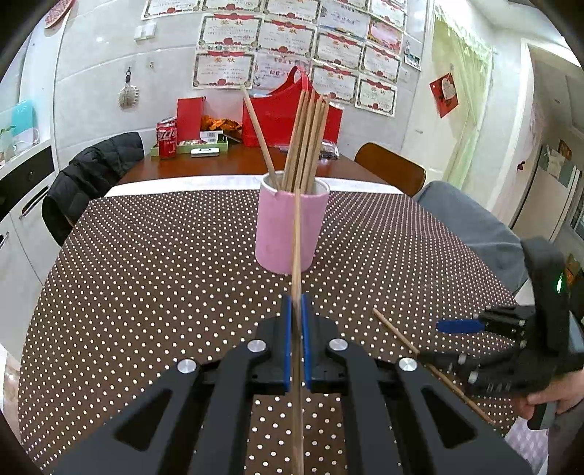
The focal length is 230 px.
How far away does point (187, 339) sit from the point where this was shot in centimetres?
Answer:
The camera sees point (187, 339) at a depth of 18.5 cm.
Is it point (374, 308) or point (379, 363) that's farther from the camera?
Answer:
Between point (374, 308) and point (379, 363), the more distant from the lens is point (374, 308).
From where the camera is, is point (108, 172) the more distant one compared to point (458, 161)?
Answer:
No
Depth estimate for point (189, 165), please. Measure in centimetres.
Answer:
The depth of point (189, 165) is 56.0 cm.
